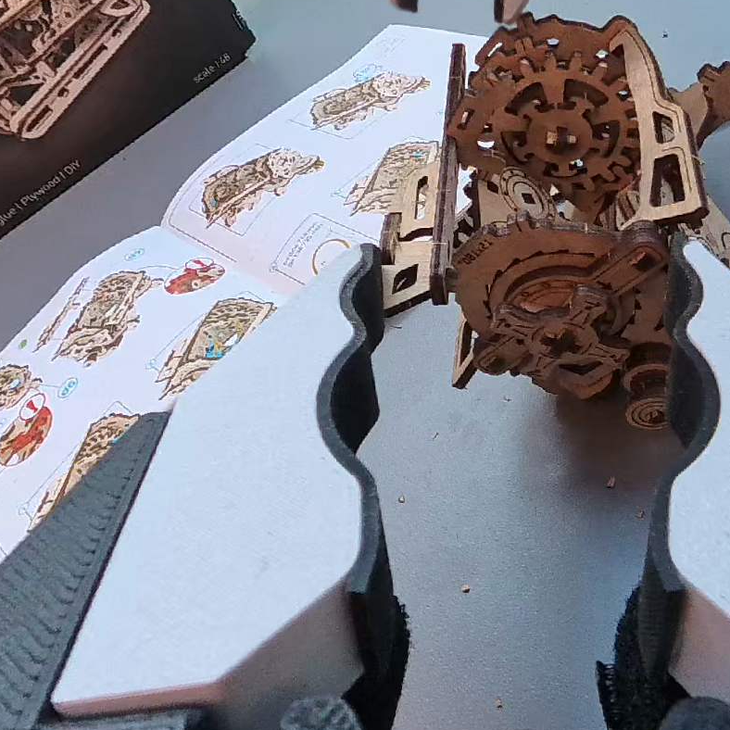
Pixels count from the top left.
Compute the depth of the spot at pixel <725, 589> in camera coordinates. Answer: That's 66 millimeters.
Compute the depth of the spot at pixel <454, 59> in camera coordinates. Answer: That's 185 millimeters.
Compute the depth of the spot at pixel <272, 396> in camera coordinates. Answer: That's 100 millimeters.
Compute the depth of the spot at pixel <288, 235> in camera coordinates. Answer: That's 287 millimeters.
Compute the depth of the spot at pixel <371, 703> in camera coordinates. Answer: That's 177 millimeters.
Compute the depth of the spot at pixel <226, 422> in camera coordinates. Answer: That's 97 millimeters.
